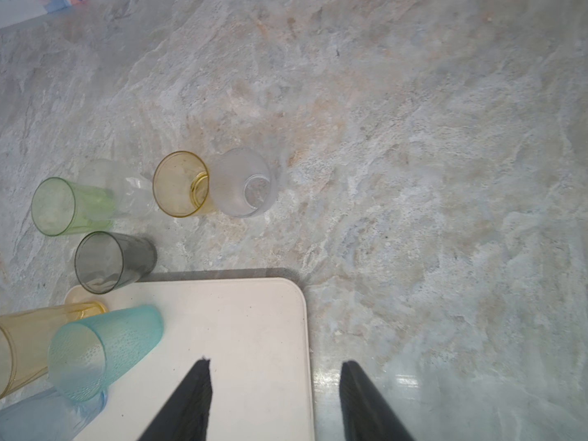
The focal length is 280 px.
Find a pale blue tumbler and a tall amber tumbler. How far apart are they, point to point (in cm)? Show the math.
Pale blue tumbler: pixel (97, 345), depth ≈ 29.8 cm
Tall amber tumbler: pixel (2, 345), depth ≈ 29.7 cm
Offset across the image ≈ 10.3 cm
Depth offset = 29.8 - 29.7 = 0.1 cm
Total distance = √(offset across the image² + depth offset²) = √(10.3² + 0.1²) = 10.3 cm
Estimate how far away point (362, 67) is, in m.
0.370
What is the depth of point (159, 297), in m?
0.415
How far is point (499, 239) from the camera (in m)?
0.324
